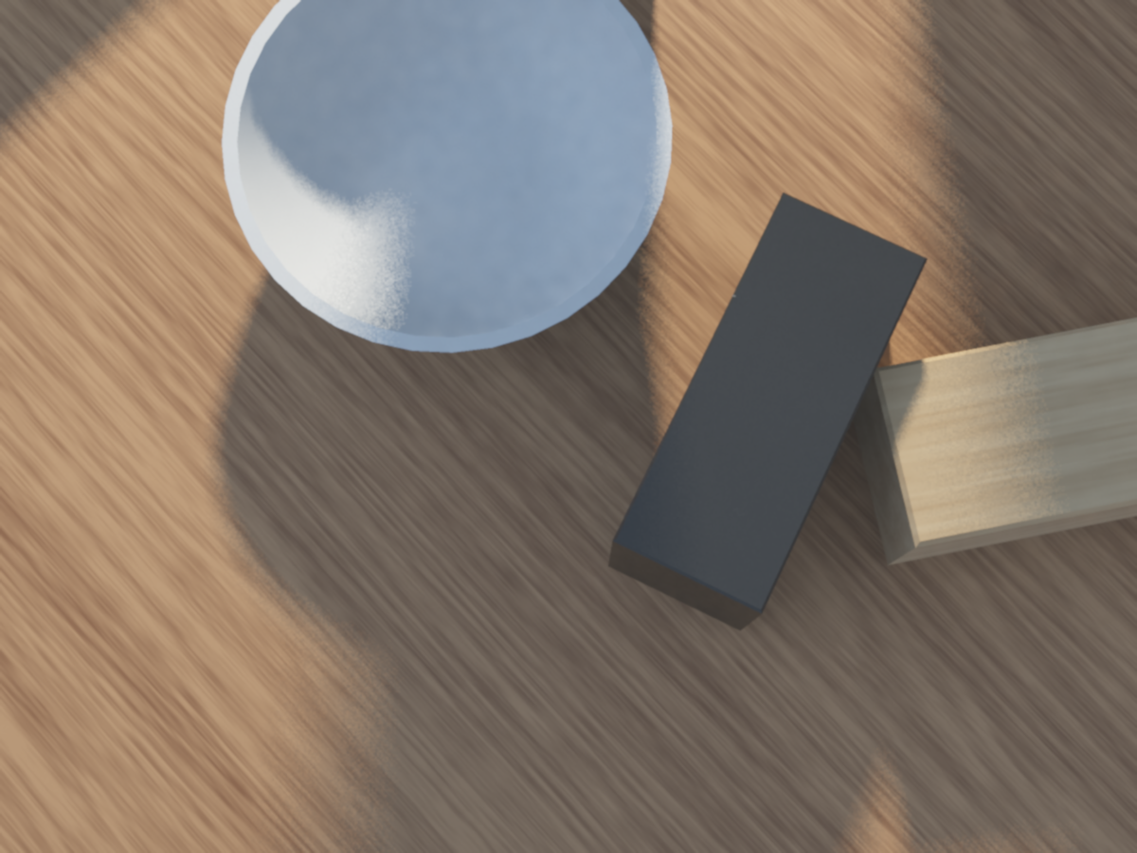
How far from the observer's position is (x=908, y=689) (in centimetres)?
33.0

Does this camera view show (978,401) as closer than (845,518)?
Yes

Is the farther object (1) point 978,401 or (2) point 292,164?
(2) point 292,164

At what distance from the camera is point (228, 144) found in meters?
0.324

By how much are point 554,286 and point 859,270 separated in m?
0.064

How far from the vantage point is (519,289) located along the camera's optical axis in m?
0.339

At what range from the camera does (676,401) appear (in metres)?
0.343

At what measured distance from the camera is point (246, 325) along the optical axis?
0.347 meters

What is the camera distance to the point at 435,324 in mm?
330

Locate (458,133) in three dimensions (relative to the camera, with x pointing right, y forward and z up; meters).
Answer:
(-0.024, 0.351, 0.063)

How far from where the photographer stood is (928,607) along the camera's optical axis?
334mm

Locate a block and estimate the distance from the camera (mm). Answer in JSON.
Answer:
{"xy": [766, 413], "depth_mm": 300}

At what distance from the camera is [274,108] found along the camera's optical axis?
1.102ft

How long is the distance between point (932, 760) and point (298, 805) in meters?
0.128

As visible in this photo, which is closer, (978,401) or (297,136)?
(978,401)

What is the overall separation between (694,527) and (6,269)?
0.532ft

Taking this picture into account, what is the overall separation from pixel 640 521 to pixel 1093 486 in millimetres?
88

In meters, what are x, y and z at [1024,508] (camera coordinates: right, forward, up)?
(0.086, 0.308, -0.016)
